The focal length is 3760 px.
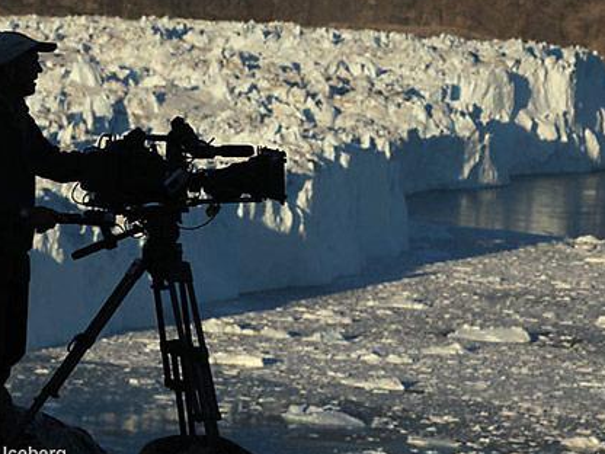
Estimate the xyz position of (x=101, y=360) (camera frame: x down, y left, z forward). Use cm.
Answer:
(72, 109, 2042)

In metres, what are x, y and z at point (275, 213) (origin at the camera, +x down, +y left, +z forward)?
(-0.10, 0.19, 27.20)

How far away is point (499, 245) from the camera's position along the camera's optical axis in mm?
32603

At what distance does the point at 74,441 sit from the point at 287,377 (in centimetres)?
998

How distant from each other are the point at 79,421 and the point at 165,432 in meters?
0.62

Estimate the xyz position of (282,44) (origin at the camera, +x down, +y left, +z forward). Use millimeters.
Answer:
(-2453, 264, 50561)

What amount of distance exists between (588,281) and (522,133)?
20955mm

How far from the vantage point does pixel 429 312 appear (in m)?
24.7

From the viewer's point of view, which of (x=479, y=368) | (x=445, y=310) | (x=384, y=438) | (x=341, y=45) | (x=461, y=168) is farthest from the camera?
(x=341, y=45)

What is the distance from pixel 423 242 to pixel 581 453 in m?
15.9

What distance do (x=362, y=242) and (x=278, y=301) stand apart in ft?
17.3

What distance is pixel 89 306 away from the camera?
880 inches

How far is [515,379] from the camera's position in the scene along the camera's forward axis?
20.3 m

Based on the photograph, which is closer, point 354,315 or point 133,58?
point 354,315

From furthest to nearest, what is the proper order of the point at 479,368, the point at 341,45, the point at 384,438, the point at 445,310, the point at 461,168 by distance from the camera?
1. the point at 341,45
2. the point at 461,168
3. the point at 445,310
4. the point at 479,368
5. the point at 384,438

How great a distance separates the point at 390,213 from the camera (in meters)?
32.0

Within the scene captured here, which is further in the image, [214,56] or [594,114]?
[594,114]

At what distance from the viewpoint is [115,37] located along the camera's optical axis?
49644 mm

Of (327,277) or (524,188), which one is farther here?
(524,188)

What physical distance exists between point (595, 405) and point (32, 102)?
16894 mm

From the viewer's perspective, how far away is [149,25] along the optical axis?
52.4 metres

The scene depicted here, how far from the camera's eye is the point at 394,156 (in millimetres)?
35567

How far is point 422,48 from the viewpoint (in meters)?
52.2
